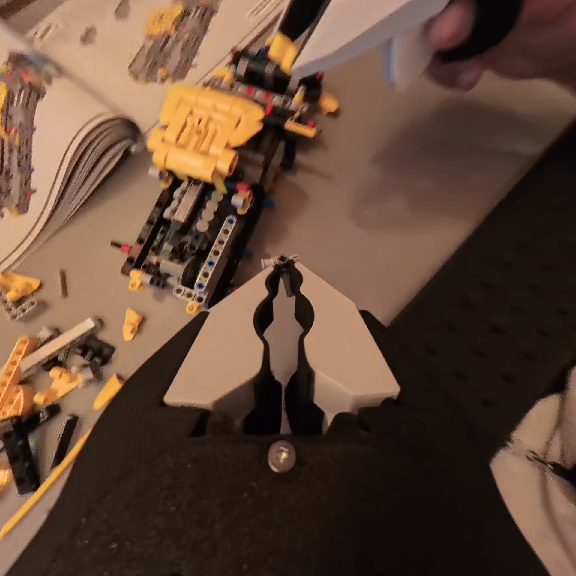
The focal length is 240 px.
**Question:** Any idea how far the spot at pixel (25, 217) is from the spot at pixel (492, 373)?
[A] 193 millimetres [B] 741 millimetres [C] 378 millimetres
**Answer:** C

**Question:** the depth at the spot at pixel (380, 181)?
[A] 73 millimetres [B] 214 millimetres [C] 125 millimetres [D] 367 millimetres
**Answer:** B

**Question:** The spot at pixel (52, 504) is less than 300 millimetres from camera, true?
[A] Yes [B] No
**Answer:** A

